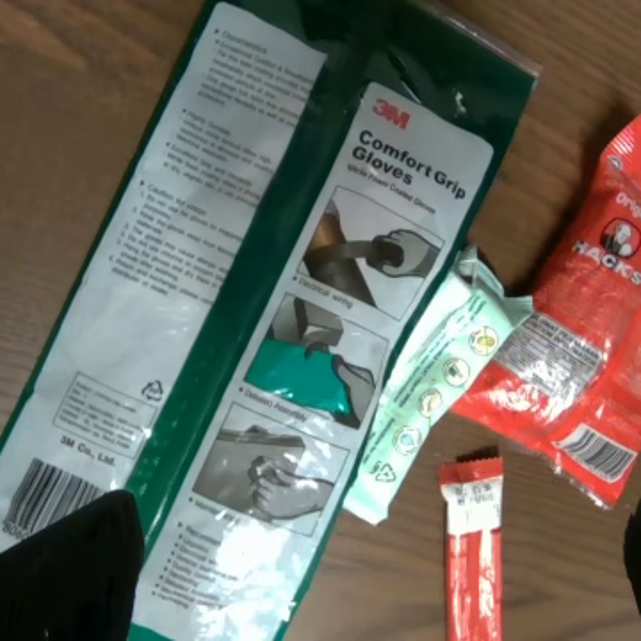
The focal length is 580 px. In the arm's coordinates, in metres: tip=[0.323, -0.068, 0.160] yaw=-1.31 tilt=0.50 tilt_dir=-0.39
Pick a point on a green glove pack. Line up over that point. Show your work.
Green glove pack: at (235, 321)
Going straight down, the gripper lands at: (266, 384)
Error right in the image ~ -0.011 m
Error up in the image ~ 0.025 m
Image right, in the arm's axes = (cos(yaw), sin(yaw)) = (cos(-1.31), sin(-1.31)) = (0.258, -0.966)
Image up, in the arm's axes = (-sin(yaw), cos(yaw)) = (0.966, 0.258)
Move = error right * image right + error up * image up = -0.011 * (0.258, -0.966) + 0.025 * (0.966, 0.258) = (0.021, 0.017) m
Goal = tip + move = (0.323, -0.068) + (0.021, 0.017) = (0.344, -0.051) m
Distance to move = sqrt(0.021**2 + 0.017**2) = 0.027 m
Lined up before moving (within 0.02 m)? 0.027 >= 0.02, so no
